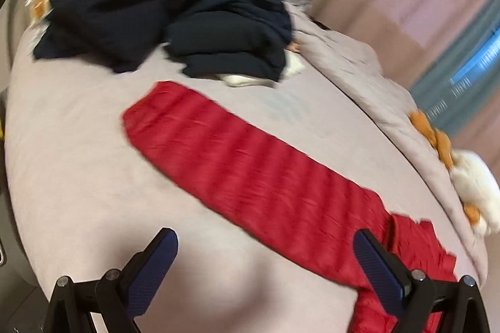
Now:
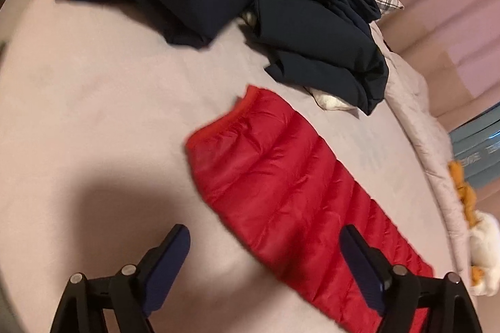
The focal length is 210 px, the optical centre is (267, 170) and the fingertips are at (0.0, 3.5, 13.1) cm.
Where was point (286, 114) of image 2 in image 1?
[181, 91]
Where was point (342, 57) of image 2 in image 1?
[236, 44]
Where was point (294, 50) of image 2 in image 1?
[199, 52]
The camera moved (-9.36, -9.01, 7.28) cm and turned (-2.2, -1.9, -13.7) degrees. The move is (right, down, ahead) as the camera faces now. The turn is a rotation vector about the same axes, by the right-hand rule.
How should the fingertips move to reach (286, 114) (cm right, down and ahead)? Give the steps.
Match in image 1: (181, 91)
Lens distortion: too large to triangulate
Depth: about 17.6 cm
Right of the camera = (x - centre x) * depth / focal length = (286 - 267) * 17.6 / 210 = 1.6 cm
Down from the camera = (y - centre y) * depth / focal length = (114 - 170) * 17.6 / 210 = -4.7 cm
From the fingertips = (right, down, depth) - fingertips = (1.6, -4.7, 17.6) - (0.0, 3.5, 13.1) = (1.6, -8.2, 4.5) cm
Between the fingers? no
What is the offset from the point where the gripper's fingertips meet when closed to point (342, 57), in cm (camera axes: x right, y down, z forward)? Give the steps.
Match in image 1: (236, 44)
Lens distortion: too large to triangulate
Depth: about 25.0 cm
Right of the camera: about 10.5 cm
Down from the camera: about -15.7 cm
From the fingertips = (right, down, depth) - fingertips = (10.5, -15.7, 25.0) - (0.0, 3.5, 13.1) = (10.5, -19.2, 11.9) cm
Between the fingers? no
